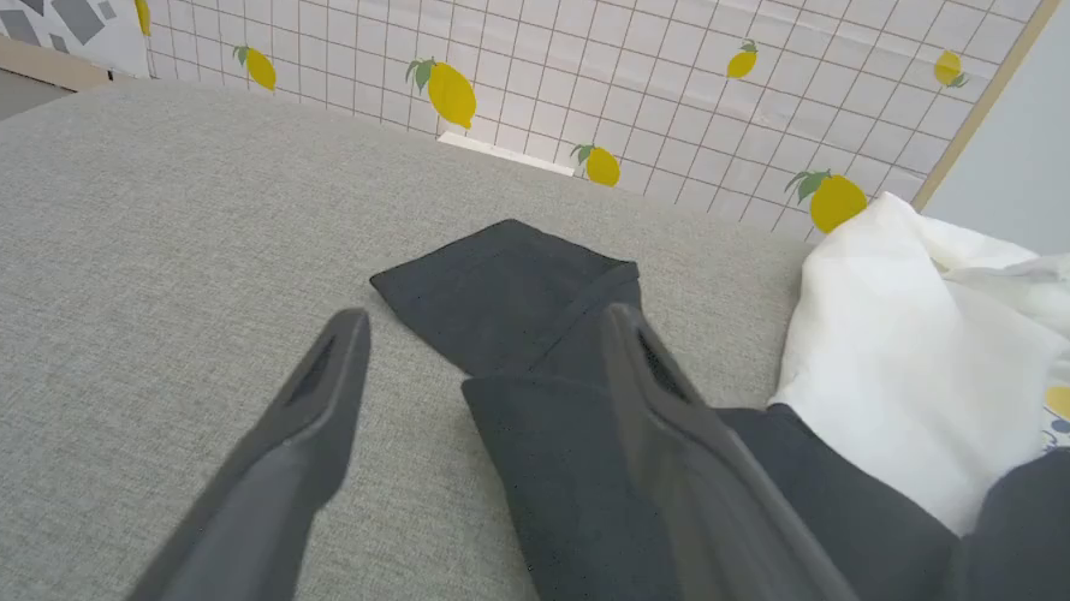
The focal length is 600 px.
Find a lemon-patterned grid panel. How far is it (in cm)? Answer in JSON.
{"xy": [598, 17], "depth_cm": 76.6}
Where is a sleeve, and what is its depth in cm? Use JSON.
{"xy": [525, 295], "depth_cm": 27.9}
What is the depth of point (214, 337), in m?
0.237
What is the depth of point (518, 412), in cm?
21.4
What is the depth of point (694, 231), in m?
0.363
